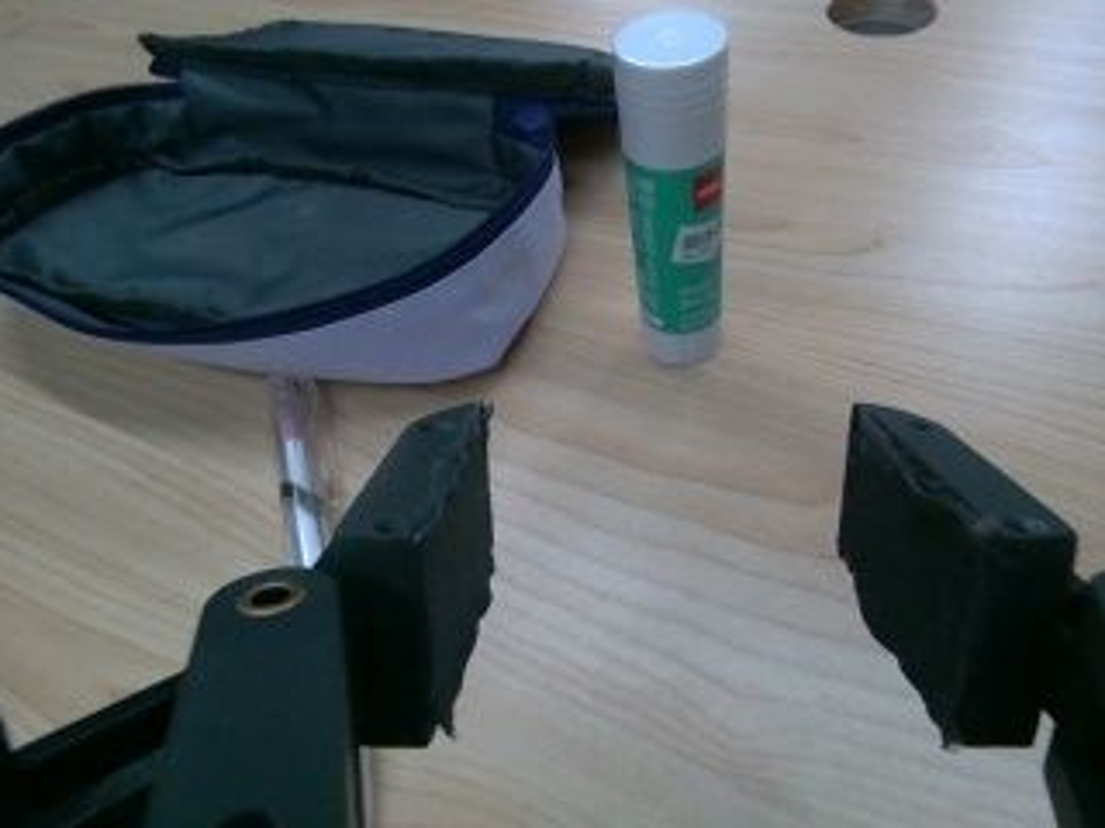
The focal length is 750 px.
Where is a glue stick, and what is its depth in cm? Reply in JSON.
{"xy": [671, 46], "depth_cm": 16.0}
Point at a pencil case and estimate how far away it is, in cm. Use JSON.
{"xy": [281, 215], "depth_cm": 28.6}
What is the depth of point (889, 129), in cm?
29.2
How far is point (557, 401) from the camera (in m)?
0.228
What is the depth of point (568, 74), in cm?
25.0
